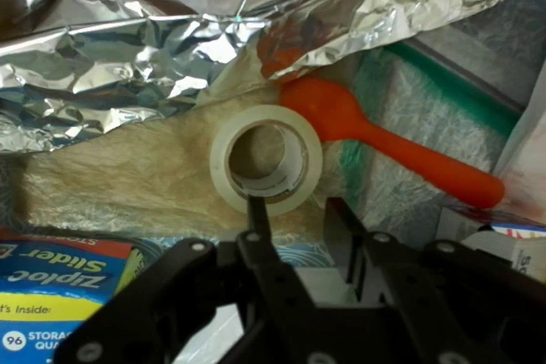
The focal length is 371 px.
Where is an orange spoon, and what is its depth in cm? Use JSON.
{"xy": [406, 151], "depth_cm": 23.7}
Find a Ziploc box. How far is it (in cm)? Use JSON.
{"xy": [17, 298], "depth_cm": 17.8}
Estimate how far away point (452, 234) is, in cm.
23.1
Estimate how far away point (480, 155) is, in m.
0.242
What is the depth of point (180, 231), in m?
0.246
